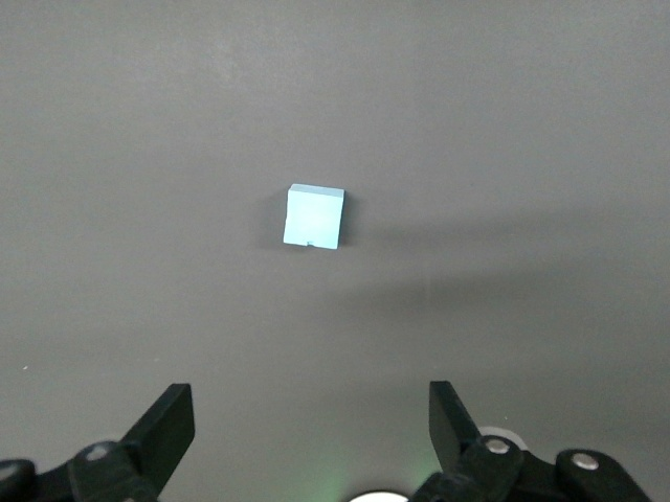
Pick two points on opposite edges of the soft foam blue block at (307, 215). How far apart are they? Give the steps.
Real size ≈ 6.0 cm
Endpoints: (287, 213), (341, 219)
Size in the image = sqrt((341 - 287)^2 + (219 - 213)^2) = 54 px
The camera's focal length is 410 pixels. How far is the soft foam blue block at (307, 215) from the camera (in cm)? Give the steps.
Distance from the camera = focal length * real size / size in the image = 410 * 6.0 / 54 = 45.6 cm
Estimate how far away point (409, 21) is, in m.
0.441
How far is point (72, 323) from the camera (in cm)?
54.5
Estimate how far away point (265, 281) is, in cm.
52.7
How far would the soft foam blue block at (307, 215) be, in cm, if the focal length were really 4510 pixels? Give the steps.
Distance from the camera = focal length * real size / size in the image = 4510 * 6.0 / 54 = 501.1 cm
